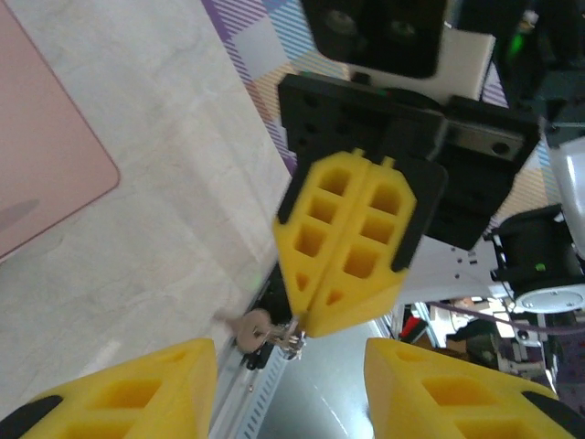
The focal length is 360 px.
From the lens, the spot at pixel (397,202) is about 4.9 in away.
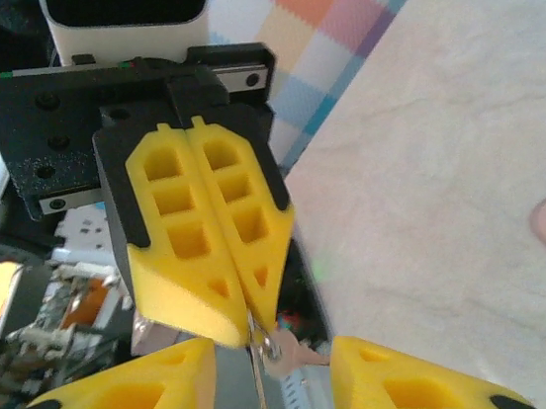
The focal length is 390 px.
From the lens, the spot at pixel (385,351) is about 3.2 in away.
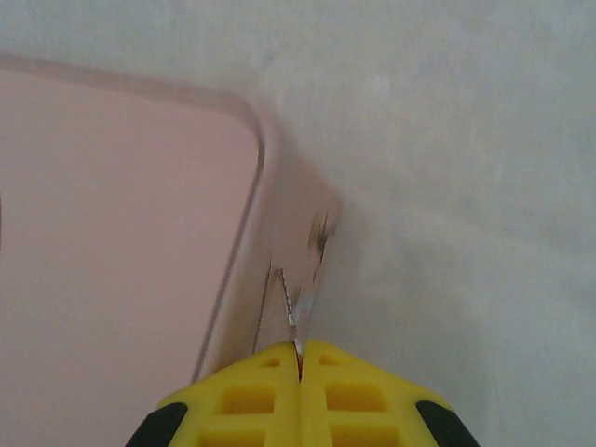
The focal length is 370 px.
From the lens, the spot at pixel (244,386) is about 2.8 in away.
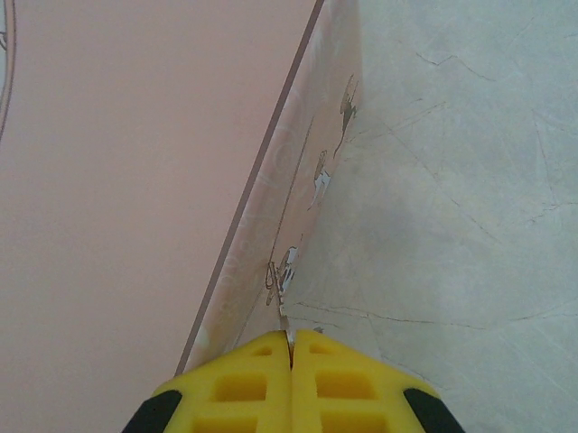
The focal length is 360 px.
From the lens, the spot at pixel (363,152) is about 5.9 in away.
